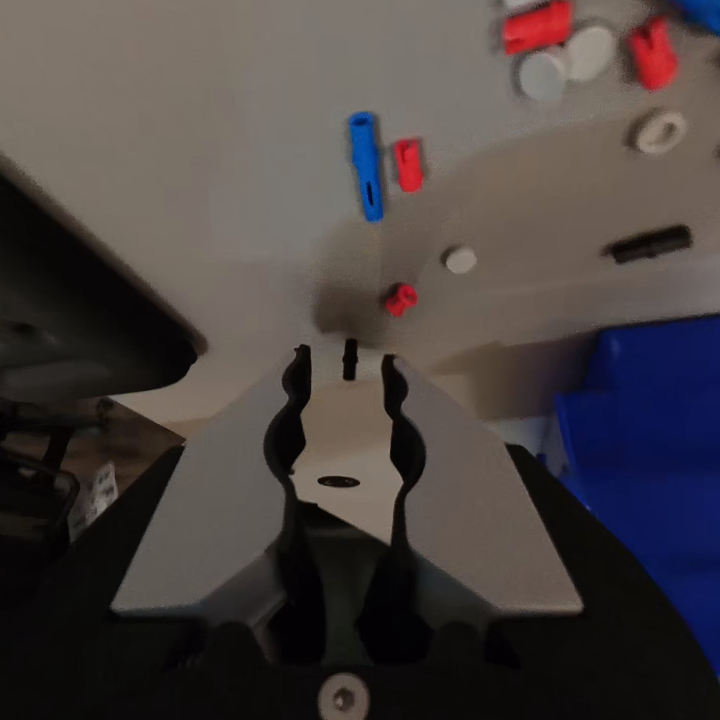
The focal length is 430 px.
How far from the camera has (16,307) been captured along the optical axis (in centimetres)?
12.3

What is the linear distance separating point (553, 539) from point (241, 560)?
0.052 metres

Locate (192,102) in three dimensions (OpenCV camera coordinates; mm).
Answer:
(-34, -51, 93)

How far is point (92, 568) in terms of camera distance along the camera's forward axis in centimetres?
6.5

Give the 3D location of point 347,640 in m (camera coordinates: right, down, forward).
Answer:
(-0.029, 0.664, 0.940)

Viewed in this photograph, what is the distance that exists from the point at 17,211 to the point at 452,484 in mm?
123

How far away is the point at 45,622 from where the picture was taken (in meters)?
0.057

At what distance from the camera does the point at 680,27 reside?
79 millimetres

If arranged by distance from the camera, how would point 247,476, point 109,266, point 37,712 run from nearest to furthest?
point 37,712 < point 247,476 < point 109,266

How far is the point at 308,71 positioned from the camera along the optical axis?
3.44 inches

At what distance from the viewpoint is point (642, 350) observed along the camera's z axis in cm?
14.3

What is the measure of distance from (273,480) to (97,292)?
3.50 inches

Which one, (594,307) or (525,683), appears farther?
(594,307)

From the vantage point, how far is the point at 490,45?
8.3cm

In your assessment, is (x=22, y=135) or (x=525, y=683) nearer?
(x=525, y=683)

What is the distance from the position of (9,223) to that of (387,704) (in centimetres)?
13.1

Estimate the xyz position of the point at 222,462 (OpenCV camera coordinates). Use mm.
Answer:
(-29, 22, 87)

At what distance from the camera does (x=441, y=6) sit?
79 mm

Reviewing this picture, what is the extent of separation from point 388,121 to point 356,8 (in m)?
0.020

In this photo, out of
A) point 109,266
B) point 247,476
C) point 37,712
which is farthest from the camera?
point 109,266

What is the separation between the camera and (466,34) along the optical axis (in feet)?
0.268

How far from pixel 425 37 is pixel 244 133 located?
4.0cm
